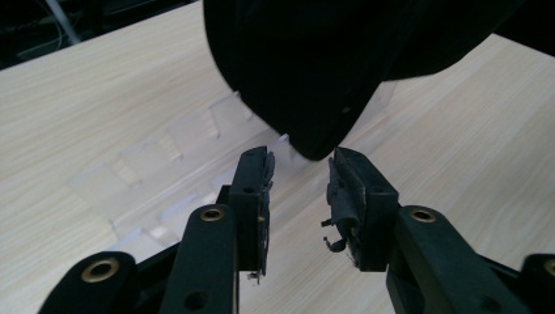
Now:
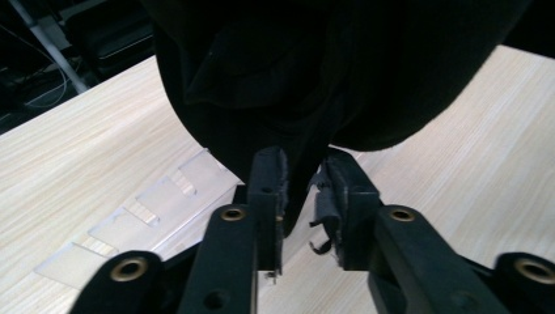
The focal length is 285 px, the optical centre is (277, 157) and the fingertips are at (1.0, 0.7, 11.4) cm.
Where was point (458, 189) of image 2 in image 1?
[466, 162]
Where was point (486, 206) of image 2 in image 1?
[489, 179]
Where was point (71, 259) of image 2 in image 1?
[100, 180]
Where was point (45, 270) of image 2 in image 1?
[76, 185]
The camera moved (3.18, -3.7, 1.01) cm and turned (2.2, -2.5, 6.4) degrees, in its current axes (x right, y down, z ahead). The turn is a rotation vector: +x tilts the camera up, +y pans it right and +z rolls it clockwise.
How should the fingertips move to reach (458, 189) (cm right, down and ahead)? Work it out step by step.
In image 1: (466, 162)
Lens distortion: small
Without the rotation = (466, 162) rotated by (-2.2, 2.5, -6.4) degrees = (484, 151)
Shift in y = 151 - 189 = -38 px
Pixels from centre = 151 - 157 = -6 px
Depth = (focal length · move down - pixels from centre · move ahead) / shift = (285 · (-3.7) - (-6) · 1.01) / (-38) = (-1054.5 - (-6.06)) / (-38) = -1048.44 / (-38) = 27.6 cm
Right of the camera ≈ 17.7 cm
Down from the camera ≈ 3.1 cm
From the fingertips = (right, down, depth) - fingertips = (17.7, 3.1, 27.6) - (1.0, 0.7, 11.4) = (16.7, 2.4, 16.2) cm
Would the fingertips close on that exact spot? no
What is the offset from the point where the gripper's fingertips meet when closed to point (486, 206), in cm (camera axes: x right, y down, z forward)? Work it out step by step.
In image 1: (489, 179)
Lens distortion: small
Without the rotation = (489, 179) rotated by (-2.2, 2.5, -6.4) degrees = (511, 166)
Shift in y = 166 - 206 = -40 px
Pixels from centre = 166 - 157 = 9 px
Depth = (focal length · move down - pixels from centre · move ahead) / shift = (285 · (-3.7) - 9 · 1.01) / (-40) = (-1054.5 - 9.09) / (-40) = -1063.59 / (-40) = 26.6 cm
Right of the camera ≈ 19.7 cm
Down from the camera ≈ 4.6 cm
From the fingertips = (right, down, depth) - fingertips = (19.7, 4.6, 26.6) - (1.0, 0.7, 11.4) = (18.7, 3.9, 15.2) cm
Would the fingertips close on that exact spot? no
